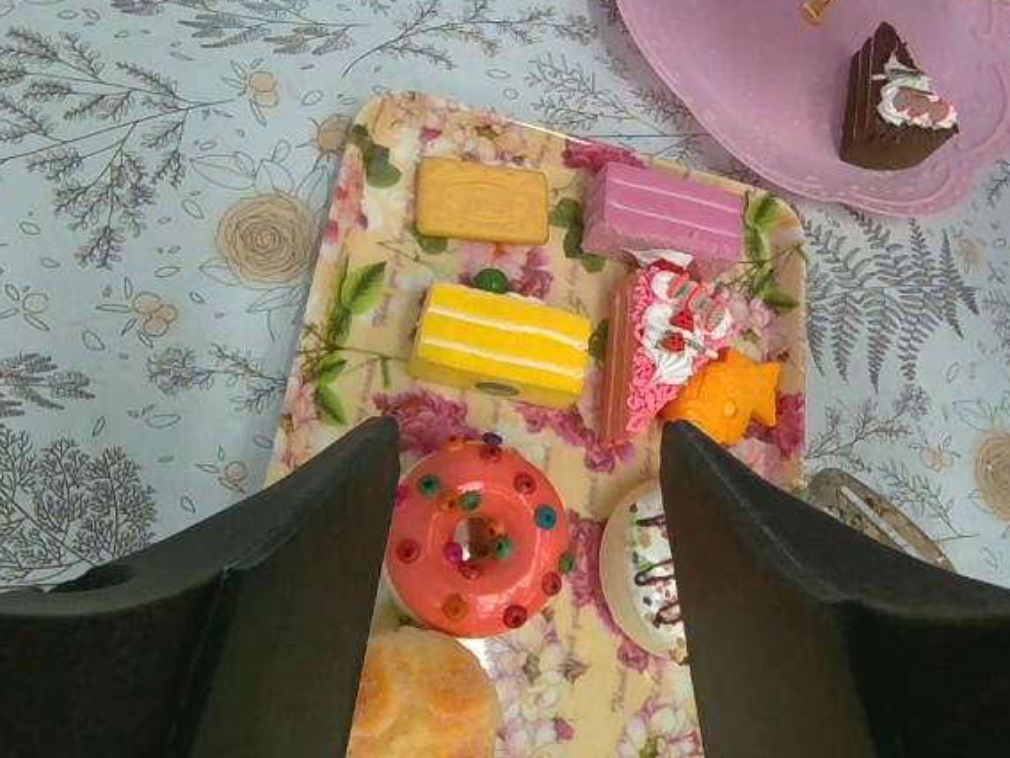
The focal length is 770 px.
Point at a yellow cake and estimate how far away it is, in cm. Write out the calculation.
Location: (498, 344)
Edges: (419, 327), (586, 363)
Apparent size = sqrt((586 - 419)^2 + (363 - 327)^2) = 171 px
True size: about 6.4 cm
Depth = focal length * true size / apparent size = 770 * 6.4 / 171 = 28.8 cm
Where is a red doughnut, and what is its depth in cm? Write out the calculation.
Location: (479, 579)
Edges: (405, 610), (542, 473)
Apparent size = sqrt((542 - 405)^2 + (610 - 473)^2) = 194 px
True size: about 6.5 cm
Depth = focal length * true size / apparent size = 770 * 6.5 / 194 = 25.8 cm
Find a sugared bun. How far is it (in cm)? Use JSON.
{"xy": [425, 700], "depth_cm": 23.8}
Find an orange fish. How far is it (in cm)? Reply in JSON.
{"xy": [724, 397], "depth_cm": 31.9}
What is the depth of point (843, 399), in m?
0.36
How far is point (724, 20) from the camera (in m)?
0.40
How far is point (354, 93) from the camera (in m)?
0.33
